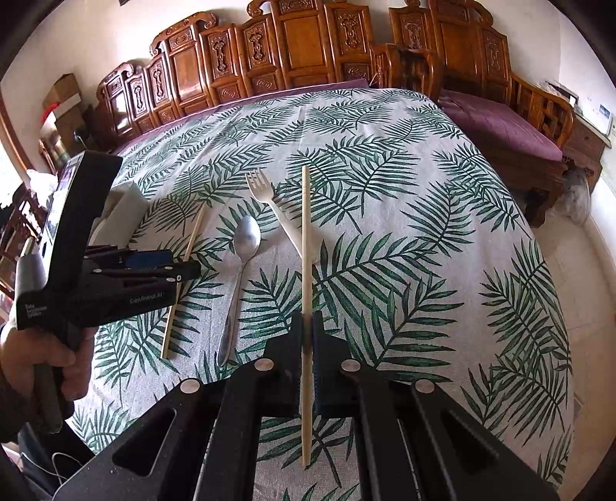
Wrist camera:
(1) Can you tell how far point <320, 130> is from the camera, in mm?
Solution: Roughly 365mm
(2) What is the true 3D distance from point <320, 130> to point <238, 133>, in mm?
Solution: Roughly 178mm
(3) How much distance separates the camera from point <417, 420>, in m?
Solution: Roughly 0.055m
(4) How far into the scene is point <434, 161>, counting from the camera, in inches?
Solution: Roughly 10.8in
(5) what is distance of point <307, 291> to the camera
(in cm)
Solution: Roughly 13.2cm
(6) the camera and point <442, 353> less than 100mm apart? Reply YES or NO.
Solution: NO
